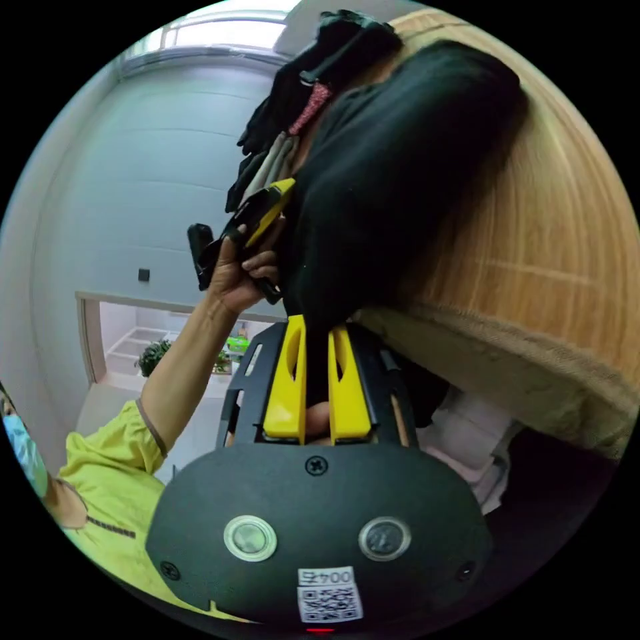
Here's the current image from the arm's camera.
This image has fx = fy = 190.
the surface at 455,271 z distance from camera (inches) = 4.0
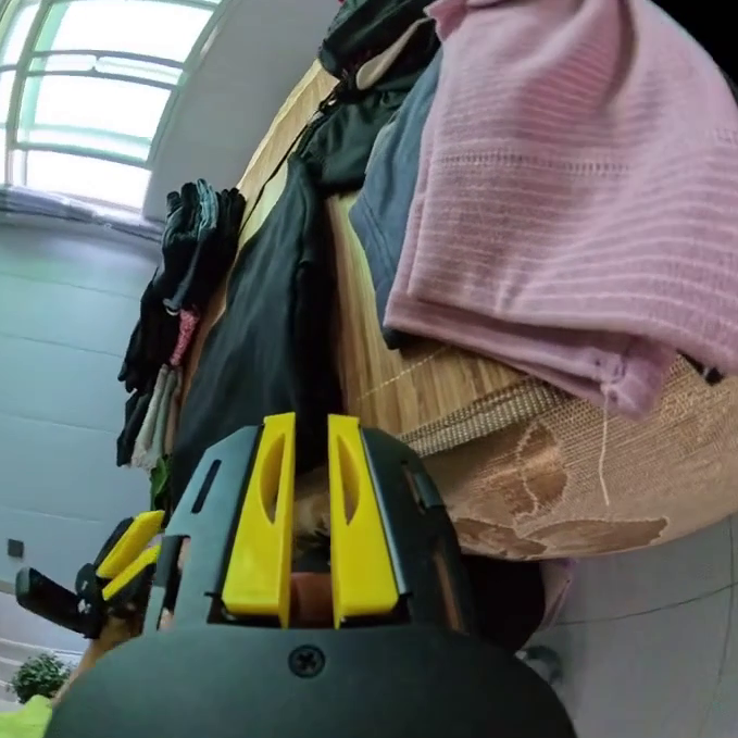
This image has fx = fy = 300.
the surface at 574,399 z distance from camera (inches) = 4.6
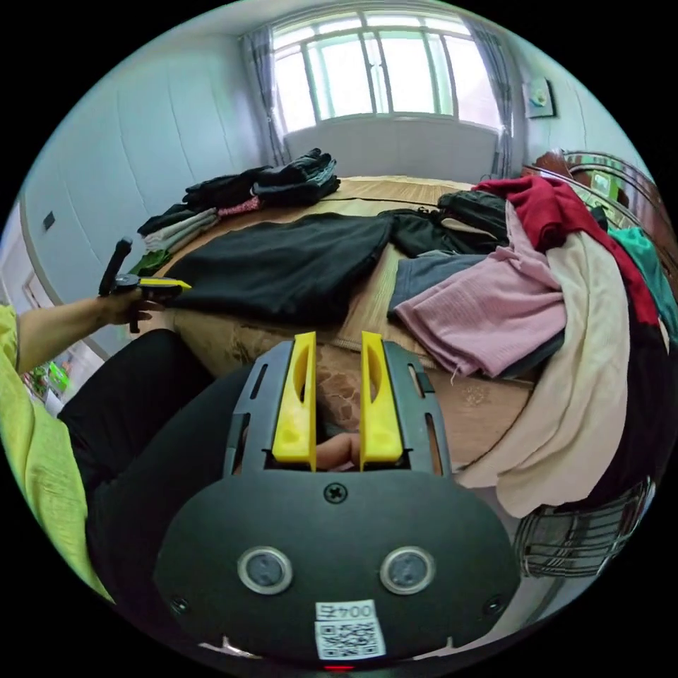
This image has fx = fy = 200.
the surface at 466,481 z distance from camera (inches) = 10.2
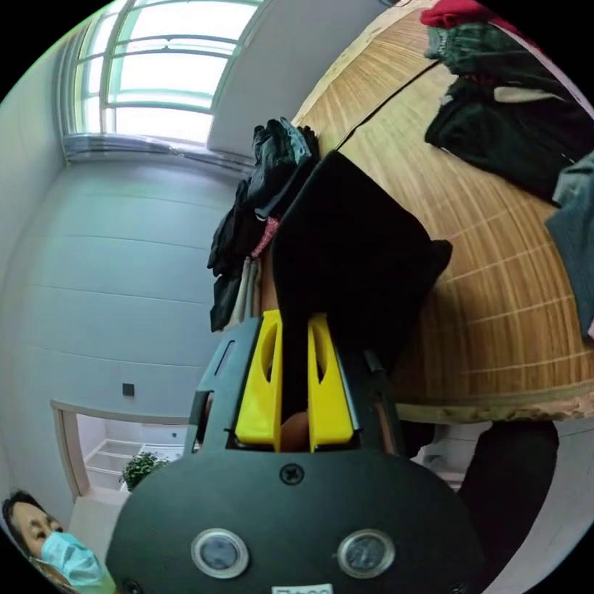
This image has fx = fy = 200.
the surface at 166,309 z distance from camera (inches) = 67.1
